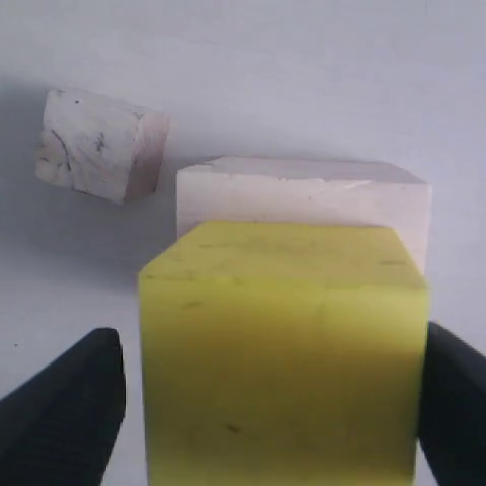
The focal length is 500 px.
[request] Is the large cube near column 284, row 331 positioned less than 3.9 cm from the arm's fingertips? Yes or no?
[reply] Yes
